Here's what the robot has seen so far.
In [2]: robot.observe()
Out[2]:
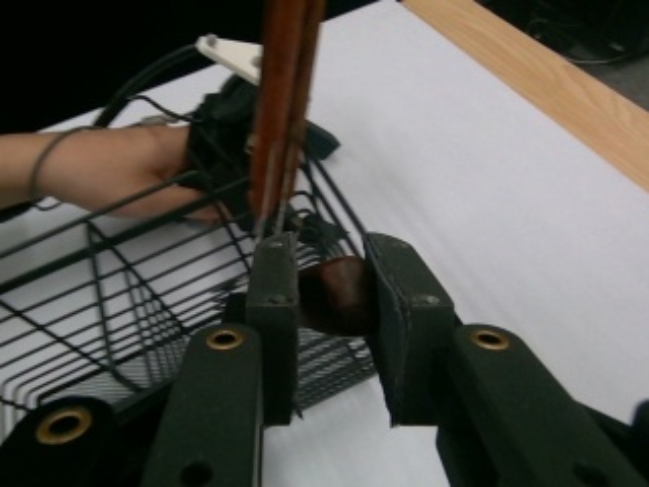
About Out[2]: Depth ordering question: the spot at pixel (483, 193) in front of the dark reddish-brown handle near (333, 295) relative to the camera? No
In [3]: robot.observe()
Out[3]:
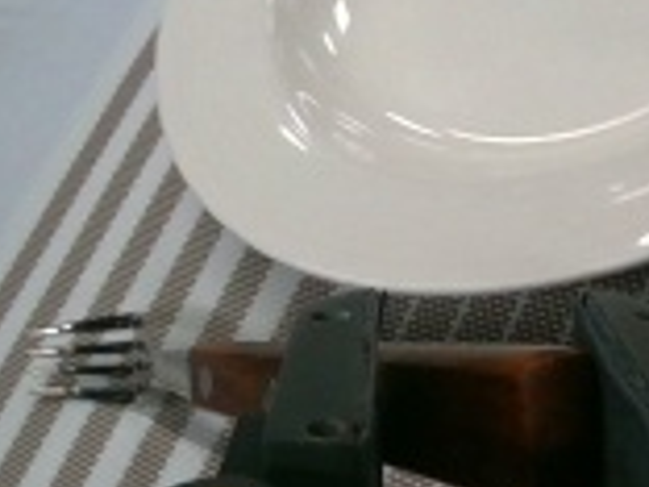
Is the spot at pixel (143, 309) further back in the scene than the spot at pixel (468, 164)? Yes
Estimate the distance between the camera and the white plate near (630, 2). 212 mm
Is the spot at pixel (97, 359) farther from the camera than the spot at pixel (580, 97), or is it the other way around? The spot at pixel (97, 359)
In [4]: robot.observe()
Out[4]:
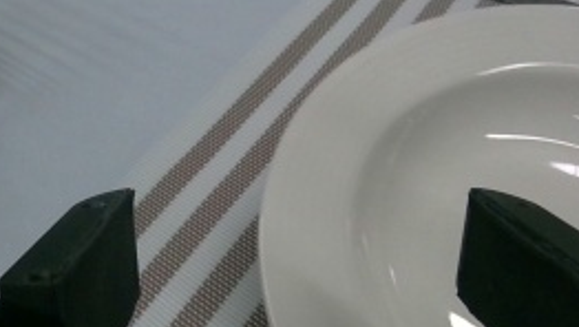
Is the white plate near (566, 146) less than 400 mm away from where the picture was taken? Yes
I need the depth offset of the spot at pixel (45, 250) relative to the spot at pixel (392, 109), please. -121 mm
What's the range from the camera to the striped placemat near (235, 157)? 213 mm
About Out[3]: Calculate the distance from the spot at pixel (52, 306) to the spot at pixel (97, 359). 35 mm
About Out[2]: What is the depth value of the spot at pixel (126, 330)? 305 mm
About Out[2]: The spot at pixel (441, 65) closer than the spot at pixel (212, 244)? No
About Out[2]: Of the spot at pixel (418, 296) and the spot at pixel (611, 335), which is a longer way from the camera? The spot at pixel (611, 335)
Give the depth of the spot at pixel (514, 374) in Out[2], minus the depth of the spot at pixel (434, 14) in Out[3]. -179 mm
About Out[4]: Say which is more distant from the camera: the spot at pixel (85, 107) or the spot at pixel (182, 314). The spot at pixel (85, 107)
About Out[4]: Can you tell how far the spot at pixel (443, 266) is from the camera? 176 mm
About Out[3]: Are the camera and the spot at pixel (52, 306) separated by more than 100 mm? Yes
